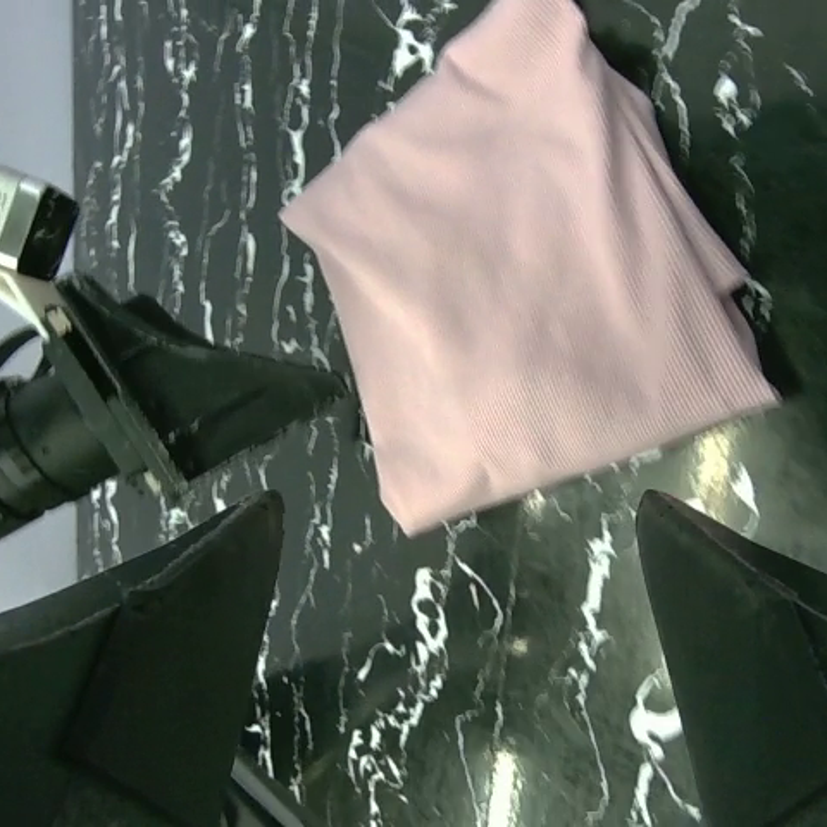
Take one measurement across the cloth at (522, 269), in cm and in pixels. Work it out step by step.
Physical span: about 17.8 cm
Endpoints: (444, 50), (593, 468)
Span in the image = sqrt((593 - 444)^2 + (468 - 50)^2) = 444 px
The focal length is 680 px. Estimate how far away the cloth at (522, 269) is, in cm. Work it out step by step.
Depth = focal length * physical span / span in the image = 680 * 17.8 / 444 = 27.3 cm
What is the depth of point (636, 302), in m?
0.238
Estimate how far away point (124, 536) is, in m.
0.624
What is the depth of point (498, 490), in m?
0.279
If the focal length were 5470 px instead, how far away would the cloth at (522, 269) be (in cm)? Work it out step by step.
Depth = focal length * physical span / span in the image = 5470 * 17.8 / 444 = 219.3 cm
